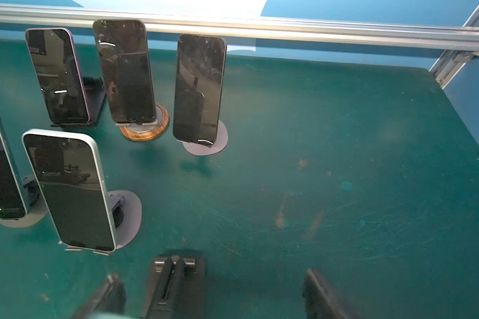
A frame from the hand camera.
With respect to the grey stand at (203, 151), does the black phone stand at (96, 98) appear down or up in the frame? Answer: up
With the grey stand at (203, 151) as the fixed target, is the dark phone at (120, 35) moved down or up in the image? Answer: down
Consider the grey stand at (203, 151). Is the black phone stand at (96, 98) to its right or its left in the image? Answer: left
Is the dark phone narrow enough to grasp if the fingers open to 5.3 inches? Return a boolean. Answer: true
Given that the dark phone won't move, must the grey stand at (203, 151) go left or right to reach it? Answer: left
